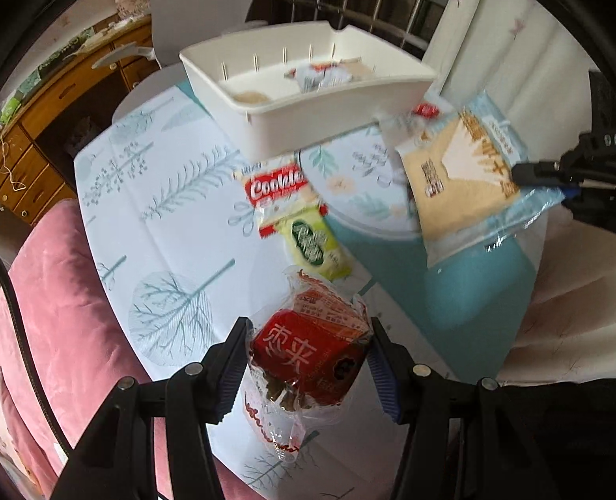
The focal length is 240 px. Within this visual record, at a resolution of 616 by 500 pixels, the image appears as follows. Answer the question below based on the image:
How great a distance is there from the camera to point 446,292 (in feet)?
0.724

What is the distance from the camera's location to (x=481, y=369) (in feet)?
0.632

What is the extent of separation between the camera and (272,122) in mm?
198

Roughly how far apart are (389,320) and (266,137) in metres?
0.206

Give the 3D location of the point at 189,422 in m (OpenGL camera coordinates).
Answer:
(-0.030, -0.044, -0.045)

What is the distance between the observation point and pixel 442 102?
0.377m

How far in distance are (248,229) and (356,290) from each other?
11.4 centimetres

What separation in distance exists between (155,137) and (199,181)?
0.421 feet

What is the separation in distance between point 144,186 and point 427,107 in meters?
0.400

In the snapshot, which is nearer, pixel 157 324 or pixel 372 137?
pixel 157 324

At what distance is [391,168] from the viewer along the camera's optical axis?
0.273 meters

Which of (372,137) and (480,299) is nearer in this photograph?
(480,299)

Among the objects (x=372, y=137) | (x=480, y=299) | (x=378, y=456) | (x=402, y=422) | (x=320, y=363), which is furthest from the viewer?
(x=372, y=137)

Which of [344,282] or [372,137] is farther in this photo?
[372,137]

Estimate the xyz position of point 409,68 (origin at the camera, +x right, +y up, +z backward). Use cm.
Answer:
(16.4, 29.6, -28.7)

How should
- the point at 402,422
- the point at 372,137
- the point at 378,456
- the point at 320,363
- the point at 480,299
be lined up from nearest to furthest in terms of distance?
1. the point at 402,422
2. the point at 320,363
3. the point at 378,456
4. the point at 480,299
5. the point at 372,137

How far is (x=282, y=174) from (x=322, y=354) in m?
0.194

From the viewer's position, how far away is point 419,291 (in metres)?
0.218

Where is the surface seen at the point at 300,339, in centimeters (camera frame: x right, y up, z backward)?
(-0.3, -3.5, -9.1)

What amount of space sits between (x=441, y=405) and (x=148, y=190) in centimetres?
31.0

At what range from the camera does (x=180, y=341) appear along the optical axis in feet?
0.588

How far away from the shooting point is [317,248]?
0.213 metres

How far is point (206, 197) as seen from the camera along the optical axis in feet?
0.768
